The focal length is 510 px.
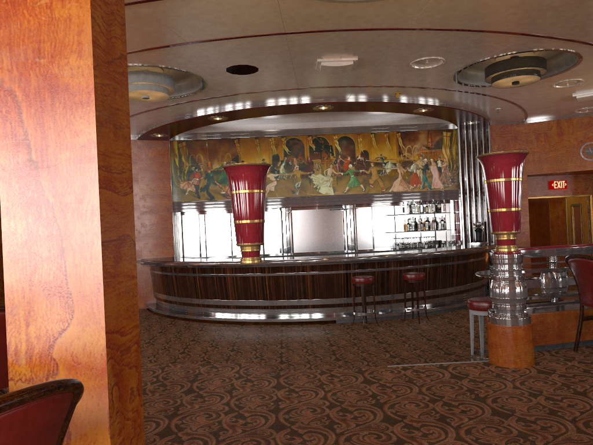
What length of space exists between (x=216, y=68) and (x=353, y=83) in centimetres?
210

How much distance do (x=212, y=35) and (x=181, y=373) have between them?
347cm

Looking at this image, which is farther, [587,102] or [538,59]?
[587,102]

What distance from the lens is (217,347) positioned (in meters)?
6.81

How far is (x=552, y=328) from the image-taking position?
4.34 meters

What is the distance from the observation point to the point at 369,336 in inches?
277

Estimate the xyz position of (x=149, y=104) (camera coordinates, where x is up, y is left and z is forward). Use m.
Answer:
(1.99, 2.33, 8.14)

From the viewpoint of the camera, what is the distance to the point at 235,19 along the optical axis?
5.07 m

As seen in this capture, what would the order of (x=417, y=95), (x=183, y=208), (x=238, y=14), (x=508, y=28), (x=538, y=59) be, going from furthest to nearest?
(x=183, y=208)
(x=417, y=95)
(x=538, y=59)
(x=508, y=28)
(x=238, y=14)

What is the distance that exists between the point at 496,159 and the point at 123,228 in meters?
3.01

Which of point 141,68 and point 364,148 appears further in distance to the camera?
point 364,148

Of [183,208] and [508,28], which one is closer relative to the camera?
[508,28]

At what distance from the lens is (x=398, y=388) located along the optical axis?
350 centimetres

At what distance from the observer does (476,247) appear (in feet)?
30.2

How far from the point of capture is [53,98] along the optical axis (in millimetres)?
1650

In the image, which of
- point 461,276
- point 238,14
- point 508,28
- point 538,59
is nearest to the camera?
point 238,14

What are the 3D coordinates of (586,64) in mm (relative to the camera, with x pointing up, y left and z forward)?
(2278, -3990, 7068)

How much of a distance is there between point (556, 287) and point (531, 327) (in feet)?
2.38

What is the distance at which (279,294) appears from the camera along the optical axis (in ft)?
27.4

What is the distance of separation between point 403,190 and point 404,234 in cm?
100

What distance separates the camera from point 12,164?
5.47ft

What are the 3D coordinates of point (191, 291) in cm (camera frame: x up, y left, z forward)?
(-110, 186, 911)

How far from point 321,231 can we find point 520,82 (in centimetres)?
533
